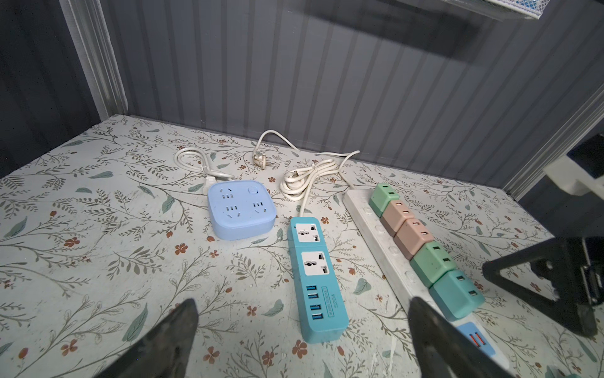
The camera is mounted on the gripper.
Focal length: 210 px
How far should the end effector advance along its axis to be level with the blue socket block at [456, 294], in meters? 0.114 m
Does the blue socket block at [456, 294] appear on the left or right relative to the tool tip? right
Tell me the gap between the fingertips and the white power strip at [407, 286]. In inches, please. 10.2 in
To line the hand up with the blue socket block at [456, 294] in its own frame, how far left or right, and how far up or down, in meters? right 0.191 m, then down 0.136 m
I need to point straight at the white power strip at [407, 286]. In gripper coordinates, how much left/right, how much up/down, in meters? right 0.149 m, then down 0.157 m
